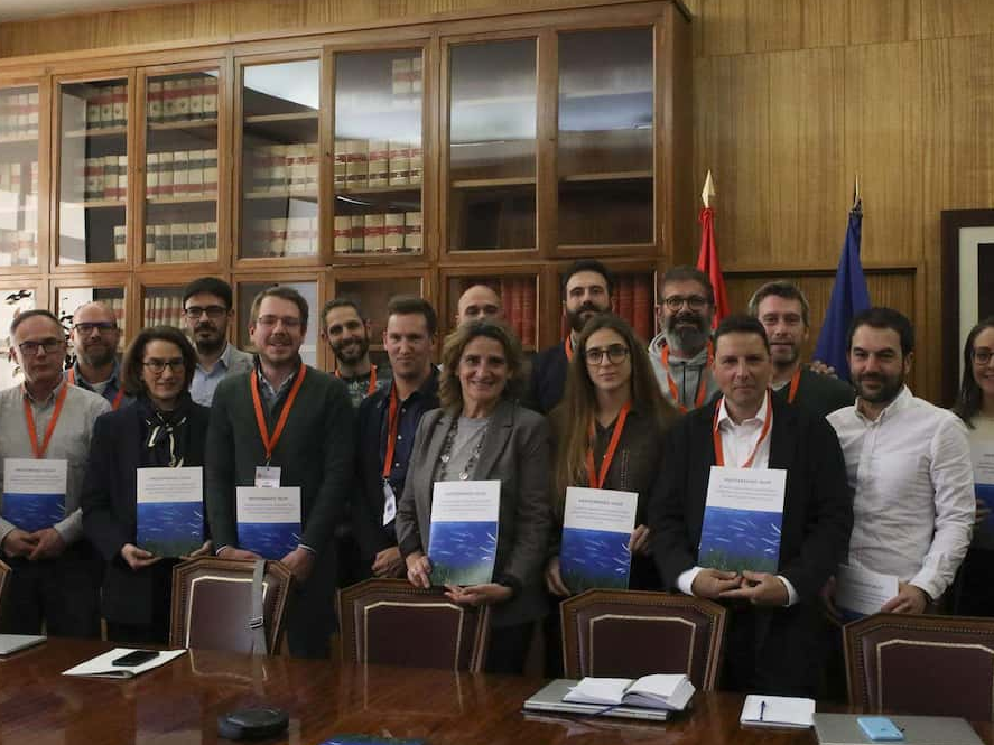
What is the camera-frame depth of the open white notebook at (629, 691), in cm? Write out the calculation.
Edge pixels: (564, 695), (694, 694)
Real size across the view: about 25.7 cm
Size in pixels = sqrt((694 - 564)^2 + (695 - 694)^2) = 130 px
Focal length: about 1070 px
Depth = focal length * real size / size in pixels = 1070 * 25.7 / 130 = 211.5 cm
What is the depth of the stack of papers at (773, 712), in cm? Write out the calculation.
Edge pixels: (741, 710), (814, 714)
Real size across the view: about 14.0 cm
Size in pixels = sqrt((814 - 741)^2 + (714 - 710)^2) = 73 px
Depth = focal length * real size / size in pixels = 1070 * 14.0 / 73 = 205.2 cm
